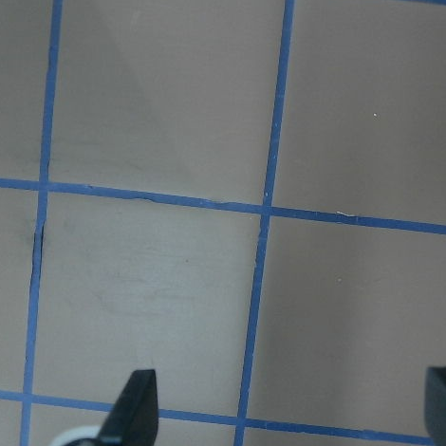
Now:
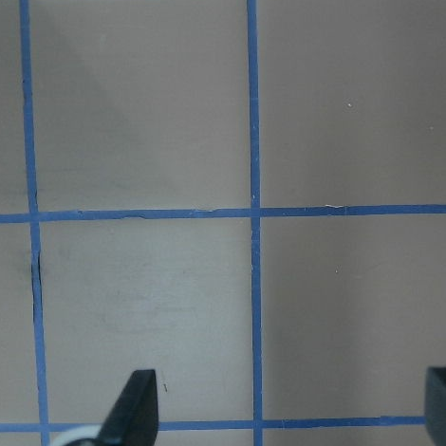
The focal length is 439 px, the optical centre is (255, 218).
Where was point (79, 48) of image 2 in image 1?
[110, 22]
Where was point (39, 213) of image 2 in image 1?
[49, 183]
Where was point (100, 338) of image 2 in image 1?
[94, 315]
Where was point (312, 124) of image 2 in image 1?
[335, 129]
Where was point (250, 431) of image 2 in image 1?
[232, 428]
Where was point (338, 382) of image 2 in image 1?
[326, 391]
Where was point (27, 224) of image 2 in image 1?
[36, 192]
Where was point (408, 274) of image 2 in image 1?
[410, 292]
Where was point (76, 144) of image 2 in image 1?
[95, 118]
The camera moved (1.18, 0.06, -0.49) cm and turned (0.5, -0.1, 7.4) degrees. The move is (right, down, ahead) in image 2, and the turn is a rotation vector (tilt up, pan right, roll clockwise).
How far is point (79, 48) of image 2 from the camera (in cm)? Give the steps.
Same point in image 1: (110, 22)
Lens distortion: small
With the camera's turn undone = (110, 22) rotated by (-0.5, 0.1, -7.4) degrees = (88, 47)
Disparity in x = 88 - 79 = 9 px, too small to triangulate
Depth by eye: about 46.6 cm
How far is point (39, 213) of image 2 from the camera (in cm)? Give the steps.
Same point in image 1: (49, 183)
Lens distortion: small
With the camera's turn undone = (49, 183) rotated by (-0.5, 0.1, -7.4) degrees = (47, 214)
Disparity in x = 47 - 39 = 8 px, too small to triangulate
Depth by eye: about 47.7 cm
